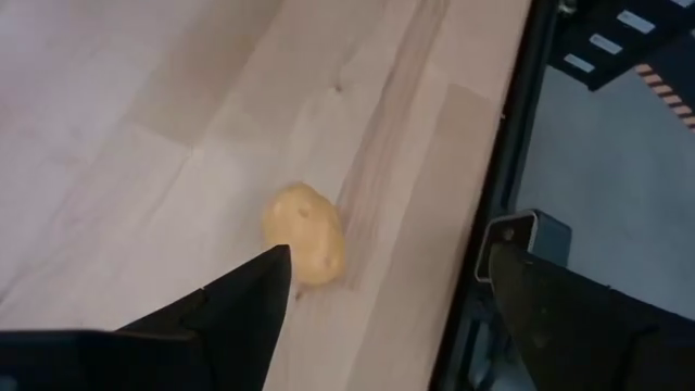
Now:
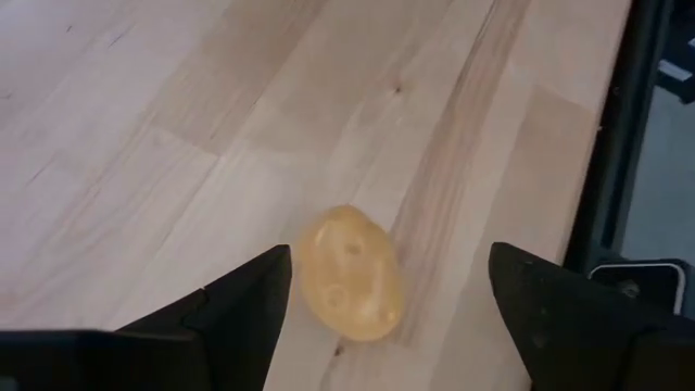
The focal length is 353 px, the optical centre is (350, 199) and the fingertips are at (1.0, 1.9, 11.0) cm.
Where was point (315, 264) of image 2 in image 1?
[276, 229]
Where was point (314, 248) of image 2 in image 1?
[274, 217]
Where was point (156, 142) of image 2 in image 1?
[137, 139]
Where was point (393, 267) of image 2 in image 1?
[338, 229]
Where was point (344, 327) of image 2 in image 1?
[301, 276]
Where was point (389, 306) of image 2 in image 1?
[333, 255]
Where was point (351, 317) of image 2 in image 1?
[305, 268]
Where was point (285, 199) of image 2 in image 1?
[248, 180]
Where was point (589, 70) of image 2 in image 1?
[494, 69]
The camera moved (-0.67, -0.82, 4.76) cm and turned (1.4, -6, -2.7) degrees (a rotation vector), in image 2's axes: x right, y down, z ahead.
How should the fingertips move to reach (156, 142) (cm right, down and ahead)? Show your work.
Match in image 1: (137, 139)
Lens distortion: small
Corrected for the turn = (137, 139) rotated by (-1.4, 6, 2.7) degrees = (188, 142)
Shift in x = 188 - 156 = 32 px
Pixels from centre = 188 - 350 = -162 px
Depth = (focal length * move right - pixels from centre * move ahead) / shift = (353 * (-0.67) - (-162) * 4.76) / 32 = (-236.51 - (-771.12)) / 32 = 534.61 / 32 = 16.7 cm
Right of the camera = (x - centre x) * depth / focal length = (156 - 350) * 16.7 / 353 = -9.2 cm
Down from the camera = (y - centre y) * depth / focal length = (142 - 199) * 16.7 / 353 = -2.7 cm
Offset = (right, down, depth) - fingertips = (-9.2, -2.7, 16.7) - (1.0, 1.9, 11.0) = (-10.2, -4.6, 5.7) cm
If I closed now, would that point be between the fingertips? no
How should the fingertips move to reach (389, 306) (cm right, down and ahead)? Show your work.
Match in image 1: (333, 255)
Lens distortion: small
Corrected for the turn = (333, 255) rotated by (-1.4, 6, 2.7) degrees = (367, 264)
Shift in y = 264 - 306 = -42 px
Pixels from centre = 264 - 199 = 65 px
Depth = (focal length * move down - pixels from centre * move ahead) / shift = (353 * (-0.82) - 65 * 4.76) / (-42) = (-289.46 - 309.4) / (-42) = -598.86 / (-42) = 14.3 cm
Right of the camera = (x - centre x) * depth / focal length = (389 - 350) * 14.3 / 353 = 1.6 cm
Down from the camera = (y - centre y) * depth / focal length = (306 - 199) * 14.3 / 353 = 4.3 cm
Offset = (right, down, depth) - fingertips = (1.6, 4.3, 14.3) - (1.0, 1.9, 11.0) = (0.6, 2.4, 3.3) cm
If I closed now, would that point be between the fingertips? no
